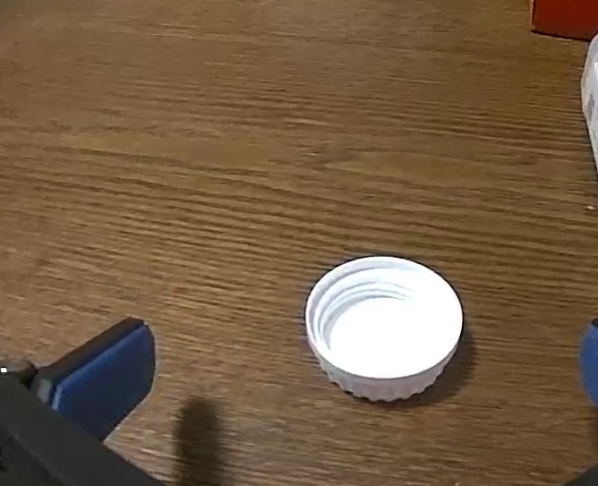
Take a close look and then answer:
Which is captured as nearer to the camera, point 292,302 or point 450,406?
point 450,406

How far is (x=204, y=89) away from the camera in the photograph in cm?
28.1

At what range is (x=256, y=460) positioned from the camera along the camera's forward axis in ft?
0.539

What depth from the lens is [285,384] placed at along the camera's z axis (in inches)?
7.07

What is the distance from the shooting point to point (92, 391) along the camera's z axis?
118mm

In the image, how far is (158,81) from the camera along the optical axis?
28.6 centimetres

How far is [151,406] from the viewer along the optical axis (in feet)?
0.576

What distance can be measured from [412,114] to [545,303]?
104mm

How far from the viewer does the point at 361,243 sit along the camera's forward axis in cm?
21.5

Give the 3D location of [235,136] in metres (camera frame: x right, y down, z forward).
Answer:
(-0.025, -0.041, 0.257)

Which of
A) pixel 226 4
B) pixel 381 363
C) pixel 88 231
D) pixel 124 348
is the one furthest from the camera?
pixel 226 4

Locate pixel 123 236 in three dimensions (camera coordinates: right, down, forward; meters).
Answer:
(-0.059, -0.001, 0.220)

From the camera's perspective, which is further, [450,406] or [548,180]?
[548,180]

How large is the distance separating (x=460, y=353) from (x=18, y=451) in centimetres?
13.2

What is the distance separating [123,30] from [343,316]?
0.716ft

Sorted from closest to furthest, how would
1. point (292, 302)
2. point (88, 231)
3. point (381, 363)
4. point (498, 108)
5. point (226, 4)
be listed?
point (381, 363) → point (292, 302) → point (88, 231) → point (498, 108) → point (226, 4)

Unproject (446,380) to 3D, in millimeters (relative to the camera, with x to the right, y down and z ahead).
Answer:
(39, 38, 178)

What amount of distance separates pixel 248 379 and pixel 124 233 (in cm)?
7.3

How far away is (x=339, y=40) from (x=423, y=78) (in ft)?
0.164

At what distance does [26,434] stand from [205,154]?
0.179 metres

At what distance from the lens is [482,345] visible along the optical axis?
0.185m

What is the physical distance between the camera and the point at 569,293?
196mm

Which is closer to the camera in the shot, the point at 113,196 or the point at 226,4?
the point at 113,196
